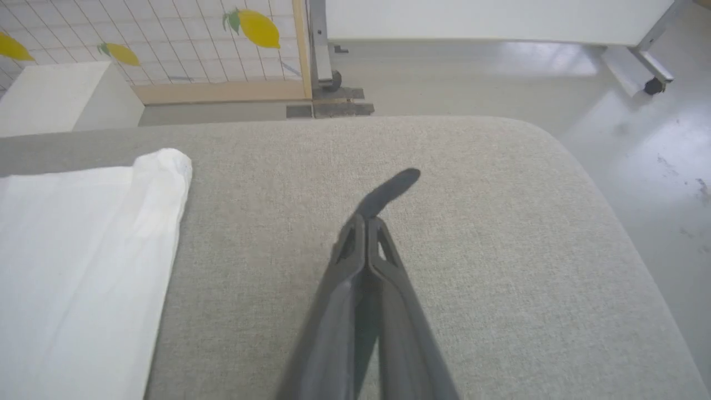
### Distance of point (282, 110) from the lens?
Around 28.8 in

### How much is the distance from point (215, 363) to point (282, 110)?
Around 26.6 in

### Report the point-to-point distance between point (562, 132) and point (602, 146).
Around 4.5 in

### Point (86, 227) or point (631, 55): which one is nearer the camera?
Point (86, 227)

